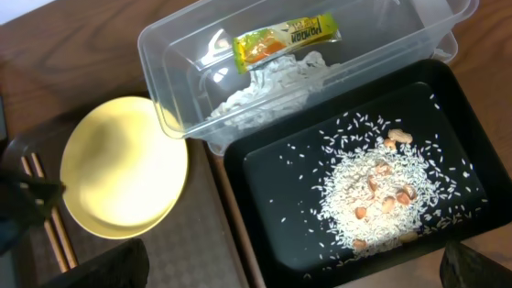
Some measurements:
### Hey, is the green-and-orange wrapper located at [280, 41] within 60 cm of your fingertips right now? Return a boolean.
True

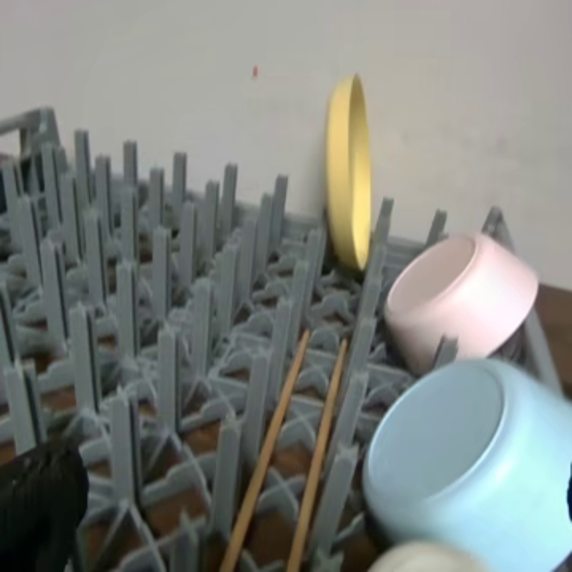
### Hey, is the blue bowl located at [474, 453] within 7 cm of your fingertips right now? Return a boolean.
False

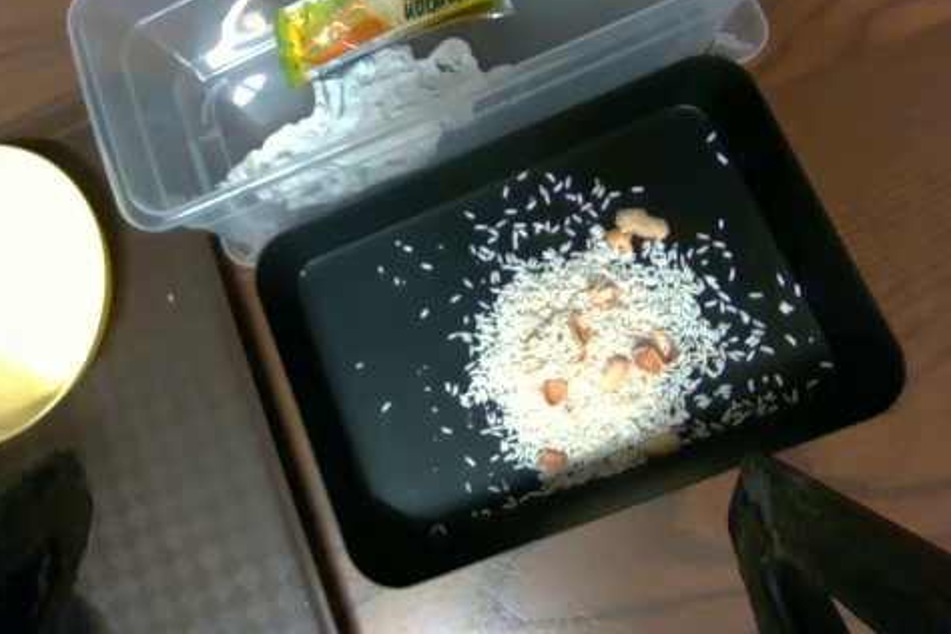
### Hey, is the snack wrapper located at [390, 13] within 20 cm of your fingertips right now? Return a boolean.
False

